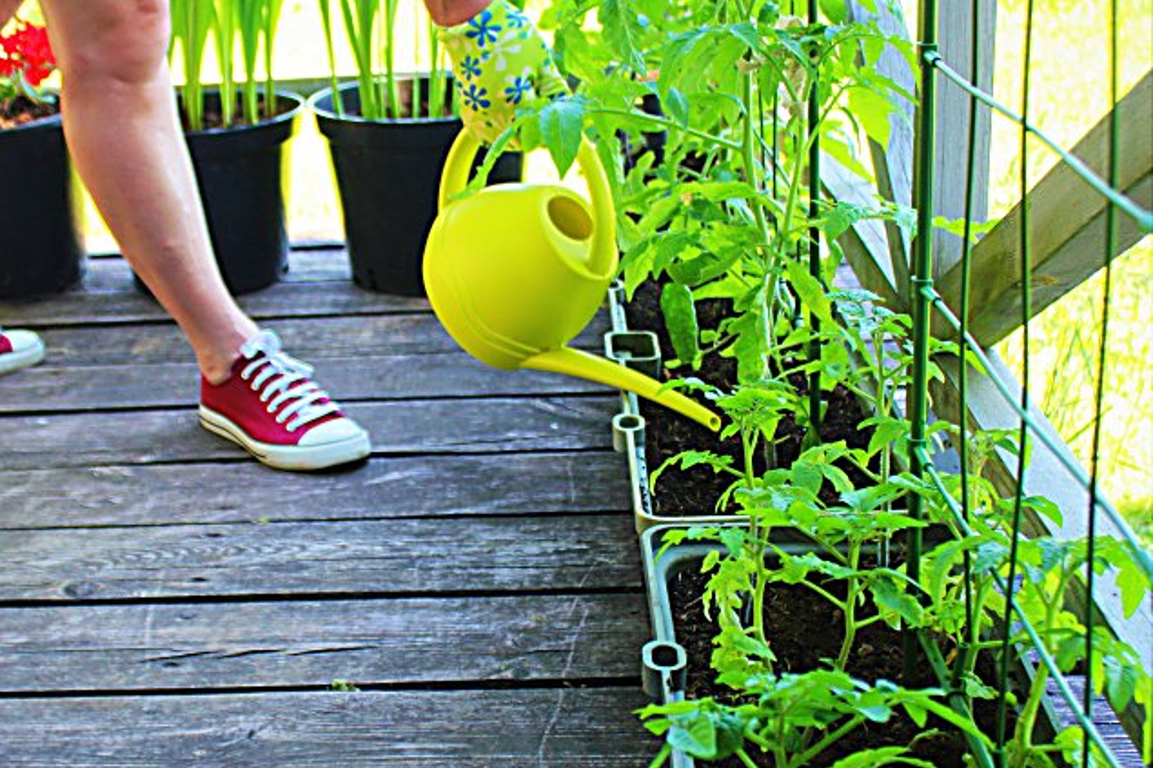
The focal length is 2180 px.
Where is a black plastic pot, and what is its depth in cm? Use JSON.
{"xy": [389, 187], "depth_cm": 323.3}
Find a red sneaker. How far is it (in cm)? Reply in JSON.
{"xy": [280, 411], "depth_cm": 277.4}
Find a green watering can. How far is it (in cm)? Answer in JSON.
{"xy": [529, 273], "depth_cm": 245.0}
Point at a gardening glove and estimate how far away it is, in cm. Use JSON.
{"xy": [498, 68], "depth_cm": 236.4}
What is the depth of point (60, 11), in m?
2.587
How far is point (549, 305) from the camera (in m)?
2.487
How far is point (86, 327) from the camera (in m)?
3.220
